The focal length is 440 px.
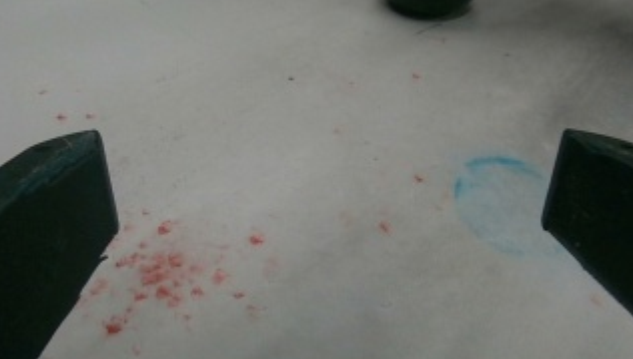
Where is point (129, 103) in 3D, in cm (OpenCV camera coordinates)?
(-8.7, -3.5, 20.0)

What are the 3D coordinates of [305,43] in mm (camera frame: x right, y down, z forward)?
(-6, -76, 243)

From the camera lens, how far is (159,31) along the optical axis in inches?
9.64

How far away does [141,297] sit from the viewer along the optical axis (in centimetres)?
13.6

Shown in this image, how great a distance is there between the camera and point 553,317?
139 mm

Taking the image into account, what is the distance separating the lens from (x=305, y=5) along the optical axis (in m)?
0.274

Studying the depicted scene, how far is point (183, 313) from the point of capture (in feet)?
0.439

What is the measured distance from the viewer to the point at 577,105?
0.213 meters

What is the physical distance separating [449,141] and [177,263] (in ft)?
0.405

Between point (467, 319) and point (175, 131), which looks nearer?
point (467, 319)

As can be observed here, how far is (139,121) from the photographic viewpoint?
192mm

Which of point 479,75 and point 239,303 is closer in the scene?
point 239,303

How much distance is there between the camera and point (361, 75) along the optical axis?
0.734ft

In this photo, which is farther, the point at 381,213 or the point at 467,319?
the point at 381,213

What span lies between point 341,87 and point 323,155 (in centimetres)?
5.0

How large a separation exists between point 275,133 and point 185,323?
9.0 centimetres
